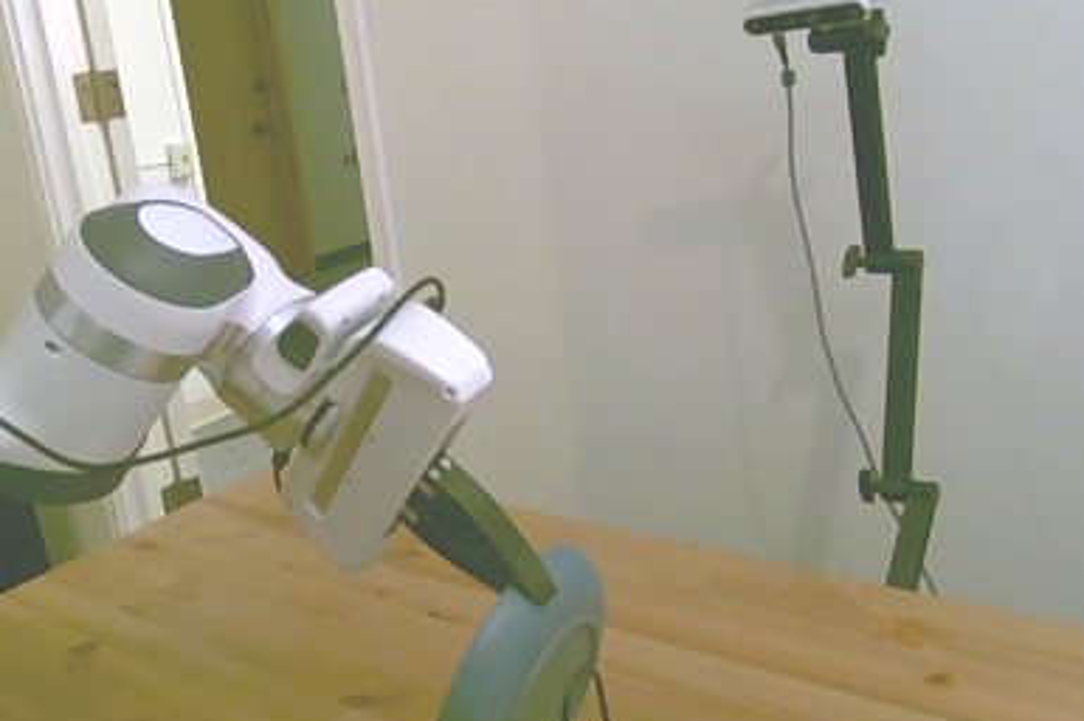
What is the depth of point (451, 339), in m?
0.600
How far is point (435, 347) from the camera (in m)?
0.591
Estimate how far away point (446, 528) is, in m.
0.642
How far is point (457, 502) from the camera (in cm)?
62.9
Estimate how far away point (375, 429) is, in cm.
63.0
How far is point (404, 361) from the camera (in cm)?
58.6
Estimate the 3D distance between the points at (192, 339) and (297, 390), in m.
0.069
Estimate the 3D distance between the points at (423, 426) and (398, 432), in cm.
2.1
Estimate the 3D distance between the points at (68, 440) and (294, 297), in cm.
15.2
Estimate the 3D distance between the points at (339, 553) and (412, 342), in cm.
18.5
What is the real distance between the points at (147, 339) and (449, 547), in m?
0.213
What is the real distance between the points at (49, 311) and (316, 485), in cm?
20.2
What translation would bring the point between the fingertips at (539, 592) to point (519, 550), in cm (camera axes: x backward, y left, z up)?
0.2, 1.2, 2.5
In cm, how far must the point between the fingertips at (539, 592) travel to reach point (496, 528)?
4.5
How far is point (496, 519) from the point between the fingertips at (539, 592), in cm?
4.9
